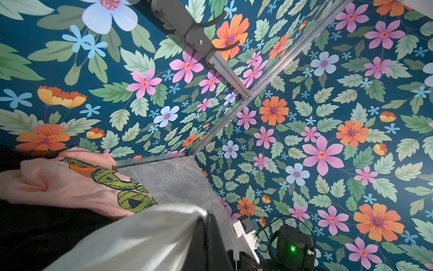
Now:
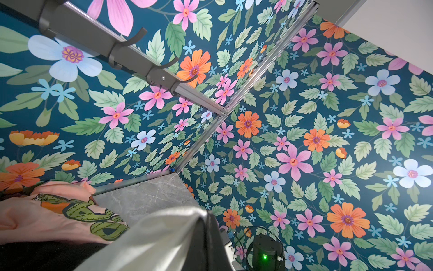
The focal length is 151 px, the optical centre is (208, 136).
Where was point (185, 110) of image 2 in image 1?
[211, 88]
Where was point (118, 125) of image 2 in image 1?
[145, 96]
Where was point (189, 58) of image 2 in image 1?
[227, 24]
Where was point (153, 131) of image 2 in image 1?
[177, 108]
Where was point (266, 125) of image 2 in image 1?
[293, 113]
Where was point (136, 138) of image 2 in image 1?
[159, 113]
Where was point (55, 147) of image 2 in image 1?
[81, 111]
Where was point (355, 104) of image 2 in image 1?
[406, 96]
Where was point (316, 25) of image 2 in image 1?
[369, 1]
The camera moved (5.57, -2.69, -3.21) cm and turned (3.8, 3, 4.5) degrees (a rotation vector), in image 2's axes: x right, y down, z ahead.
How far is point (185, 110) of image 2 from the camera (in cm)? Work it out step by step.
In image 1: (211, 88)
Lens distortion: small
Corrected for the turn = (211, 88) rotated by (-3.8, -3, -4.5) degrees = (200, 99)
Parallax in x = 200 - 185 = 15 px
Pixels from centre = 200 - 208 = -8 px
Depth = (focal length × move right - pixels from centre × move ahead) / parallax = (151 × 5.57 - (-8) × (-3.21)) / 15 = (841.07 - 25.68) / 15 = 815.39 / 15 = 54.4 cm
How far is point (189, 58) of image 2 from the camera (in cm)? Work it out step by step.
In image 1: (227, 24)
Lens distortion: small, but non-square pixels can throw off triangulation
Estimated depth ≈ 38.4 cm
